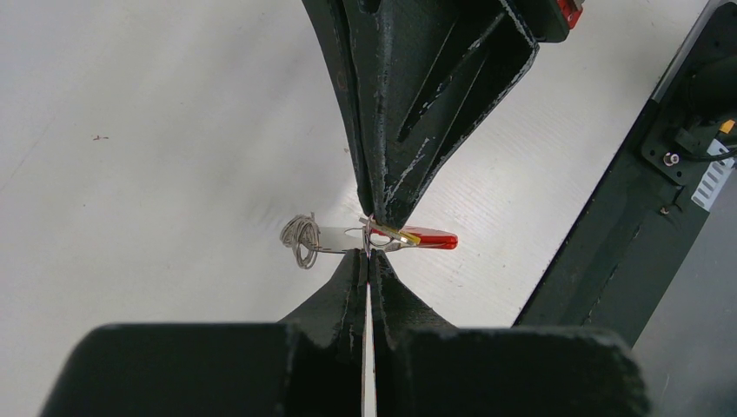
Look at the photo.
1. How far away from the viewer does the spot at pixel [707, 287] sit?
The spot at pixel [707, 287] sits about 41.7 cm away.
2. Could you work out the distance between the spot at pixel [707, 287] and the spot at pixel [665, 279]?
My estimate is 5.9 cm.
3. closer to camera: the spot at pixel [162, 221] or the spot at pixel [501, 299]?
That's the spot at pixel [162, 221].
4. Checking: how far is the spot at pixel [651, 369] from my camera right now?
That's 40.8 cm.
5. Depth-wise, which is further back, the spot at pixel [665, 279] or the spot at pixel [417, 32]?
It's the spot at pixel [665, 279].
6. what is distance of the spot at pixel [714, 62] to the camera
It's about 37.3 cm away.
